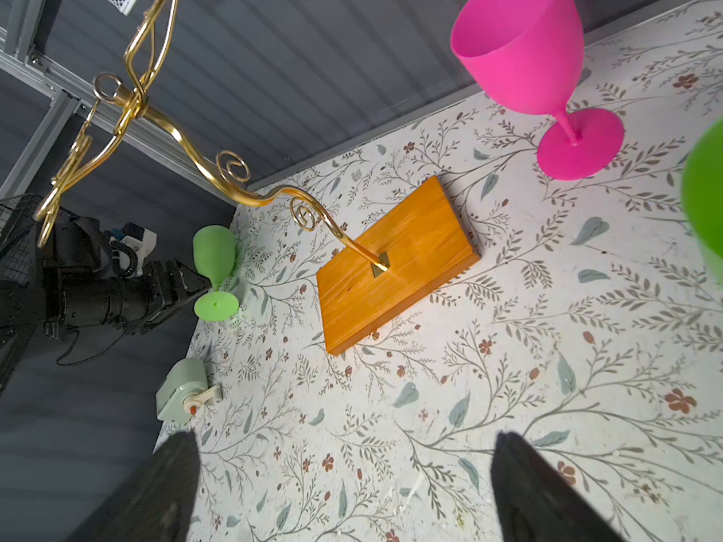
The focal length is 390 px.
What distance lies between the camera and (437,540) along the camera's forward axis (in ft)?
1.128

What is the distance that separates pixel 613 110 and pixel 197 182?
2.659 ft

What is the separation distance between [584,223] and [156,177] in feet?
2.671

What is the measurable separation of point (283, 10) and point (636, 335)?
1.670ft

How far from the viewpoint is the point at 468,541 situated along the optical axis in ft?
1.078

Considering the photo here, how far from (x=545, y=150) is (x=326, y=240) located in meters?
0.329

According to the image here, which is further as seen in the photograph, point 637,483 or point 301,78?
point 301,78

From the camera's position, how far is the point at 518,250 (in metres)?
0.380

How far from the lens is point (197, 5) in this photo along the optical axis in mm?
493

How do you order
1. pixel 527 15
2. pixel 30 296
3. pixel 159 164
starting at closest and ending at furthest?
pixel 527 15 < pixel 30 296 < pixel 159 164

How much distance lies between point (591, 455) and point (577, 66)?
266 mm

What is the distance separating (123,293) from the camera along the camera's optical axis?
1.631 ft

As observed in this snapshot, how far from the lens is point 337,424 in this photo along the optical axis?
45.8cm

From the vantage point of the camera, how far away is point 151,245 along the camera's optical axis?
58.1 cm

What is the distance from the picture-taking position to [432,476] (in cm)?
36.4

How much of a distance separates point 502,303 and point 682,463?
0.511 feet

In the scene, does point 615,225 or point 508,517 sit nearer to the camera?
point 508,517

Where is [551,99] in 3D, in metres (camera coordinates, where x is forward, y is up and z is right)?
(0.296, 0.126, 0.147)

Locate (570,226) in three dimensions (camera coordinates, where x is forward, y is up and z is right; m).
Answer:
(0.355, 0.040, 0.188)

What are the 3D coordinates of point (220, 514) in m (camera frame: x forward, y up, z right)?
(0.540, -0.303, -0.191)

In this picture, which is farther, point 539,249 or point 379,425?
point 379,425

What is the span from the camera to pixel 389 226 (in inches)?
19.10

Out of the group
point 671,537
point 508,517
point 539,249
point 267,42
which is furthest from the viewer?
point 267,42
